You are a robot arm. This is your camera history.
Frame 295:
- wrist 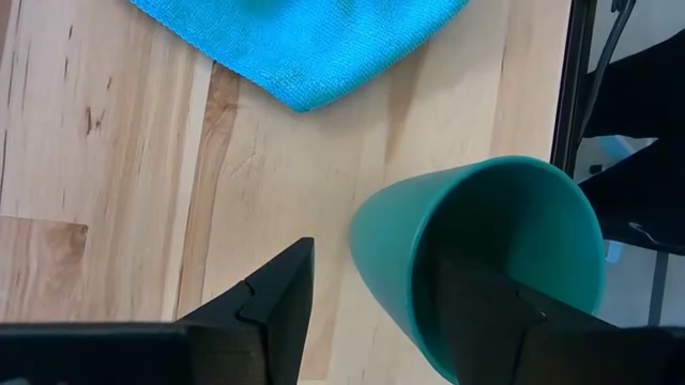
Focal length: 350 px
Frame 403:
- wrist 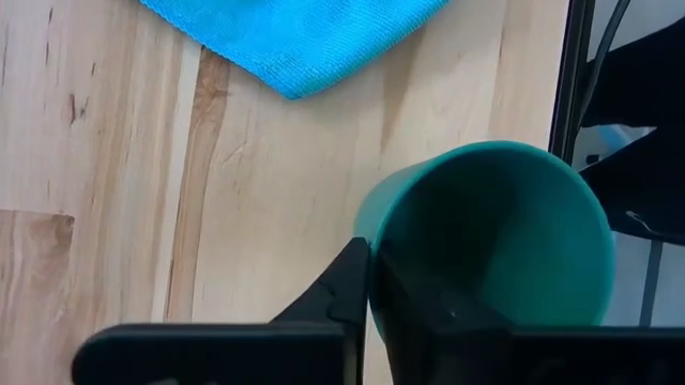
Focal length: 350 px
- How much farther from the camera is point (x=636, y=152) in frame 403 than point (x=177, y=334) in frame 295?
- 20.8 inches
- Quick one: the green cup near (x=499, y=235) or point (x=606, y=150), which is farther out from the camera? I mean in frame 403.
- point (x=606, y=150)
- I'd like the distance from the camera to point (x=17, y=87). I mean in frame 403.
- 6.2 inches
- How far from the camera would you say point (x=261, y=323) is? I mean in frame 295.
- 2.3 inches
